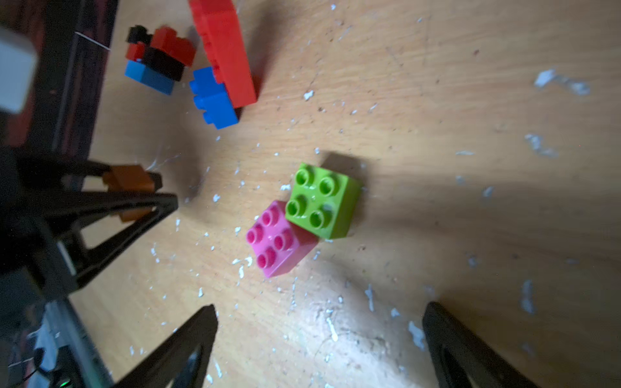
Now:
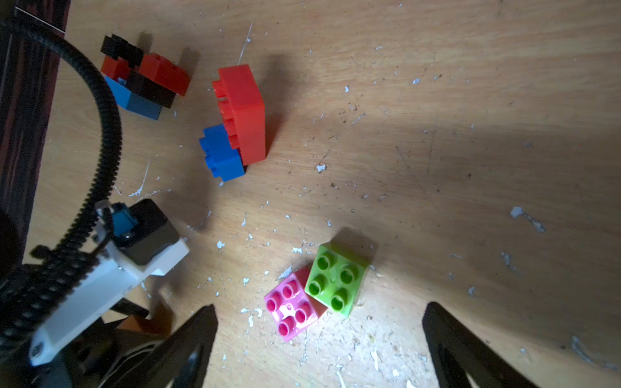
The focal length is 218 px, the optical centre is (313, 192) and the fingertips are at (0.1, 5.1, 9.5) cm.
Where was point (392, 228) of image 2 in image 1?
[385, 138]
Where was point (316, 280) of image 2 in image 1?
[295, 199]
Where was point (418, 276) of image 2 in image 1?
[418, 188]
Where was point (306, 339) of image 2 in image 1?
[294, 283]
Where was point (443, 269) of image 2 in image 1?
[449, 173]
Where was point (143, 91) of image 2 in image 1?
[154, 64]
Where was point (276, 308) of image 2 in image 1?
[255, 240]
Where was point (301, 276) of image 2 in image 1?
[284, 205]
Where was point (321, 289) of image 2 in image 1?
[300, 210]
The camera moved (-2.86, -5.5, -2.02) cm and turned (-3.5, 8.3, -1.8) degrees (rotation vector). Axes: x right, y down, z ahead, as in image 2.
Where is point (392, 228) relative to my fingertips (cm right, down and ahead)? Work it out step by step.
Match in image 1: (385, 138)
Lens distortion: small
Without the rotation = (385, 138) rotated by (3.5, -8.3, 1.8) degrees = (354, 128)
Disparity in y = 128 - 228 = -100 px
Pixels from centre = 128 - 192 = -64 px
Depth = (focal length * move down - pixels from centre * move ahead) / disparity = (218 * (-5.5) - (-64) * (-2.02)) / (-100) = (-1199 - 129.28) / (-100) = -1328.28 / (-100) = 13.3 cm
Right of the camera ≈ 4.8 cm
Down from the camera ≈ 2.0 cm
Offset = (right, down, depth) - fingertips = (4.8, 2.0, 13.3) - (0.1, 5.1, 9.5) = (4.7, -3.1, 3.8) cm
Would closing now pinch that exact spot? no
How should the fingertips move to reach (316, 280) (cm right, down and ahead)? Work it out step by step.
Match in image 1: (295, 199)
Lens distortion: small
Without the rotation = (295, 199) rotated by (3.5, -8.3, 1.8) degrees = (263, 185)
Disparity in y = 185 - 280 = -95 px
Pixels from centre = 185 - 192 = -7 px
Depth = (focal length * move down - pixels from centre * move ahead) / disparity = (218 * (-5.5) - (-7) * (-2.02)) / (-95) = (-1199 - 14.14) / (-95) = -1213.14 / (-95) = 12.8 cm
Right of the camera ≈ 0.2 cm
Down from the camera ≈ 4.8 cm
Offset = (right, down, depth) - fingertips = (0.2, 4.8, 12.8) - (0.1, 5.1, 9.5) = (0.1, -0.3, 3.3) cm
Would closing now pinch that exact spot? no
